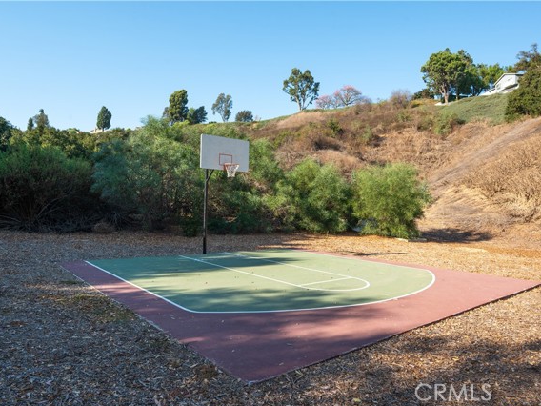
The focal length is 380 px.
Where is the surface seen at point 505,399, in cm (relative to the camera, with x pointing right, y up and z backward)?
(176, -147, -287)

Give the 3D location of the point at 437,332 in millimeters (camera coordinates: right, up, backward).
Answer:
(1925, -1485, -4414)

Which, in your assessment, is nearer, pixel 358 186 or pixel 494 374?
pixel 494 374

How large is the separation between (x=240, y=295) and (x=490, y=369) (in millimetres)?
3402

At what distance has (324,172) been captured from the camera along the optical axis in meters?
15.5

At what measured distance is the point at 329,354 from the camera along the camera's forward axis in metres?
3.61

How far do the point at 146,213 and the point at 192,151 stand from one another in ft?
9.09

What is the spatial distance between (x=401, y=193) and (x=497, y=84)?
54.5 meters

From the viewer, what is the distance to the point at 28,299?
16.9 ft

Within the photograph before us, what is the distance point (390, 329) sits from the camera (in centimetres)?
441

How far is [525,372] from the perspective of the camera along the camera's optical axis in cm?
336

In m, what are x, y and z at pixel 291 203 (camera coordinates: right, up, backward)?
(0.84, -0.02, -15.09)

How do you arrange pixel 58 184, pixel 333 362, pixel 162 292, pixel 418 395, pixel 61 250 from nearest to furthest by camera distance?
pixel 418 395
pixel 333 362
pixel 162 292
pixel 61 250
pixel 58 184

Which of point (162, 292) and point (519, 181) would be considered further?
point (519, 181)

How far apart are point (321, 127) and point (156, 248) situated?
26.1m

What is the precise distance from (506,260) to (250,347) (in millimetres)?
9238

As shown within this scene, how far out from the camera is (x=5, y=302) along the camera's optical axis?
4.98m

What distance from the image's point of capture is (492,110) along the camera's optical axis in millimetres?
35937

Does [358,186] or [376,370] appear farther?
[358,186]

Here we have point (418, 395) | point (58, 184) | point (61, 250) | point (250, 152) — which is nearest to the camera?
point (418, 395)

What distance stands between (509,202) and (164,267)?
16.4 m

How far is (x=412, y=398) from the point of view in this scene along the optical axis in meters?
2.85

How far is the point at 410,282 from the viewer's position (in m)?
7.19
